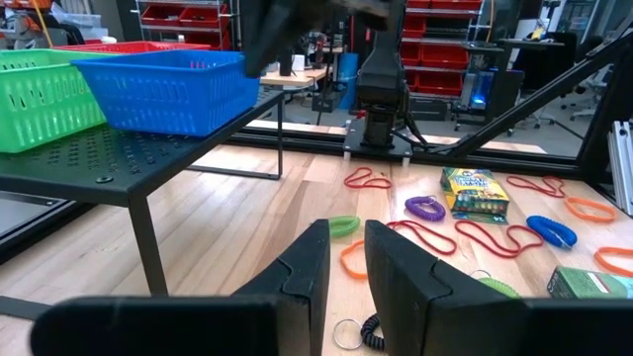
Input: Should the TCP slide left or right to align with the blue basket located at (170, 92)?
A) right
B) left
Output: B)
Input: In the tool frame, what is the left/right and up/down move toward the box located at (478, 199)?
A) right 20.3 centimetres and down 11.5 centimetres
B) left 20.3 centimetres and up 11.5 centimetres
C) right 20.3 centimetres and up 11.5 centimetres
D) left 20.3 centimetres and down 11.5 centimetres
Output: A)
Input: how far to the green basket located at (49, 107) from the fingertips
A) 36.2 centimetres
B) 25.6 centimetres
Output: B)
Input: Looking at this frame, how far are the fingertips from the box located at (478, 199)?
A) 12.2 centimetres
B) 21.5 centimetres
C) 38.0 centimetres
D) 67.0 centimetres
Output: C)
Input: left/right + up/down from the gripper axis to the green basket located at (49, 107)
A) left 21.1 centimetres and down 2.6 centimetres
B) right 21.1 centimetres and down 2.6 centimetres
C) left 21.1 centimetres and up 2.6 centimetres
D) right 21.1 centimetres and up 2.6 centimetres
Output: C)
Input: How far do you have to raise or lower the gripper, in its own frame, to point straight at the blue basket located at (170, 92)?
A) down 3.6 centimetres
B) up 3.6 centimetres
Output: B)
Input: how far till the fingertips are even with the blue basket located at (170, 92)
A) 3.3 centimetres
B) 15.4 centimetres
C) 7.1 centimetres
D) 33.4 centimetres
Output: B)
